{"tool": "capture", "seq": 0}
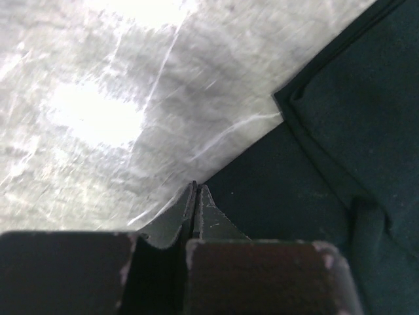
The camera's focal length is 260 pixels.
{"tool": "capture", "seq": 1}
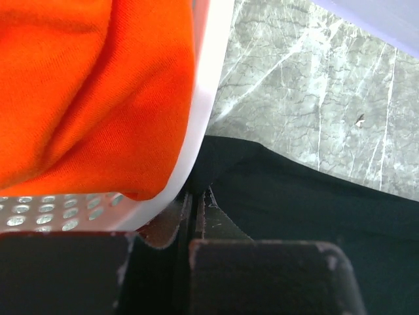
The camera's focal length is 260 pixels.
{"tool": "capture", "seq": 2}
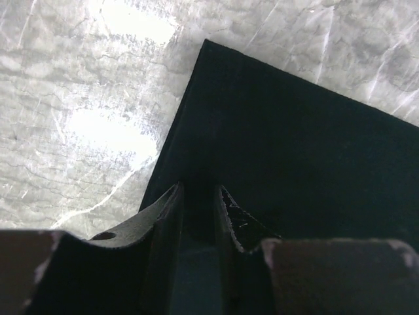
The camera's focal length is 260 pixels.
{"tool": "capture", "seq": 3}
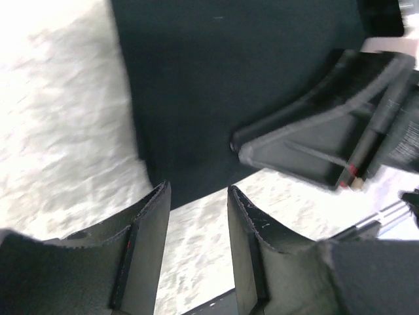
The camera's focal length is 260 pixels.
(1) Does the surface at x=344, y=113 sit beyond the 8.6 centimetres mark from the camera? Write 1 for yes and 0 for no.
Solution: 1
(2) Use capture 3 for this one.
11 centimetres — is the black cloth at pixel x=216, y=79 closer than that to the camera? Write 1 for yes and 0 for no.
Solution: 0
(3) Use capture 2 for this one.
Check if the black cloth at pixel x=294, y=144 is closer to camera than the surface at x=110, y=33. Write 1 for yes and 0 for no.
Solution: 0
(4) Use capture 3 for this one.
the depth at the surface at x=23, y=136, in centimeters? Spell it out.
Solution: Fifteen centimetres
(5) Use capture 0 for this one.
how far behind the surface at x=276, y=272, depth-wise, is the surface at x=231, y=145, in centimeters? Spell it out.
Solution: Eleven centimetres
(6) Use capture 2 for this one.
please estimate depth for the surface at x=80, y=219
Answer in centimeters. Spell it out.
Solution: Sixteen centimetres
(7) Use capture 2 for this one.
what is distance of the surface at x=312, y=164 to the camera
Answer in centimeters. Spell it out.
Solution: Fifteen centimetres
